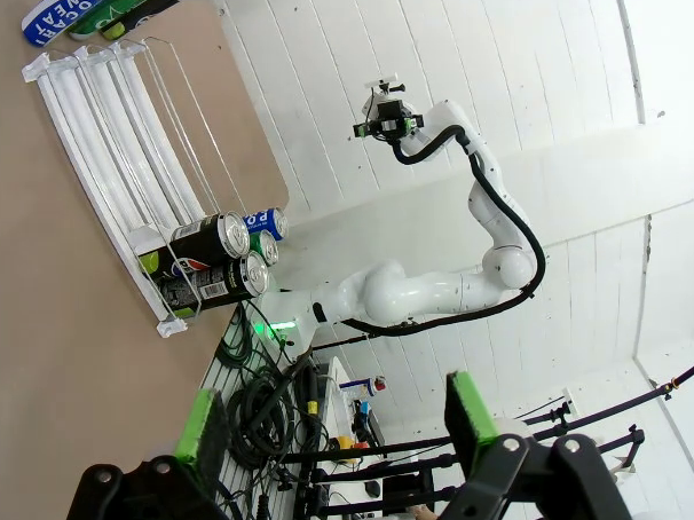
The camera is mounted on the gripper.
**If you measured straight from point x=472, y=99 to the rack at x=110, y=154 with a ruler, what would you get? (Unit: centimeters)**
174 cm

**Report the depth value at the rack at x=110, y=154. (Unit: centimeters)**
46 cm

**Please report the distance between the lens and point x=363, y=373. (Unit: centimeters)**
264 cm

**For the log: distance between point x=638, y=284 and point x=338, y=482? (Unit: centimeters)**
222 cm

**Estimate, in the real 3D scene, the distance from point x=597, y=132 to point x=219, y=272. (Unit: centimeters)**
205 cm

